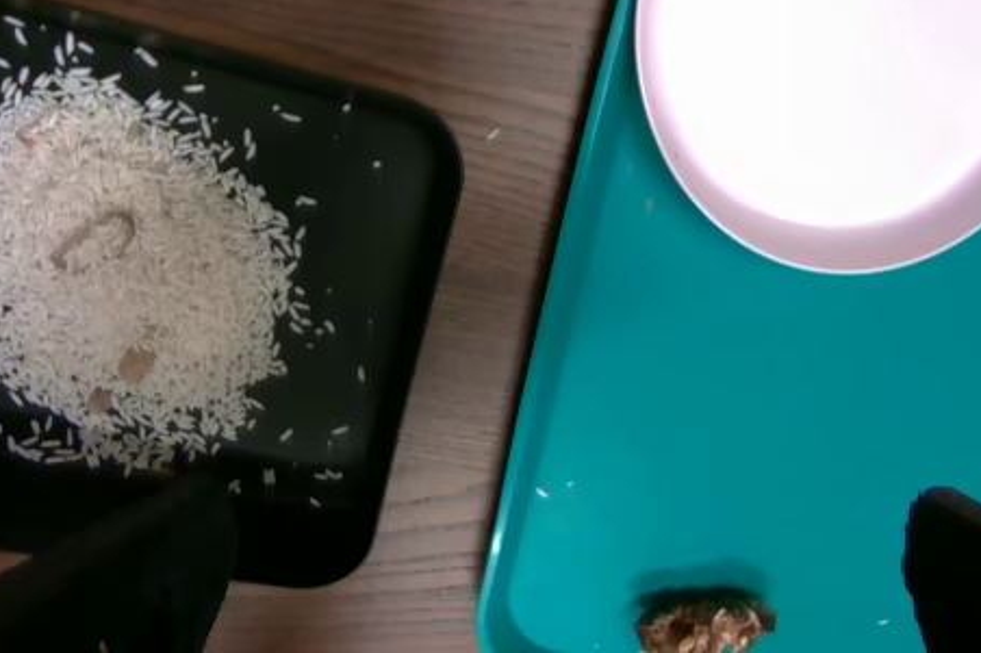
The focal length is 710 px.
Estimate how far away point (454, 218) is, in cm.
27.4
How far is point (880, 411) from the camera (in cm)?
33.0
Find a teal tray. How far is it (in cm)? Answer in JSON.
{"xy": [756, 393], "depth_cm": 31.8}
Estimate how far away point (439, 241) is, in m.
0.276
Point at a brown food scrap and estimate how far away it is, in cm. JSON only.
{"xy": [708, 621], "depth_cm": 32.2}
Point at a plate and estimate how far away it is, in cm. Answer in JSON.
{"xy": [867, 1], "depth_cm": 28.0}
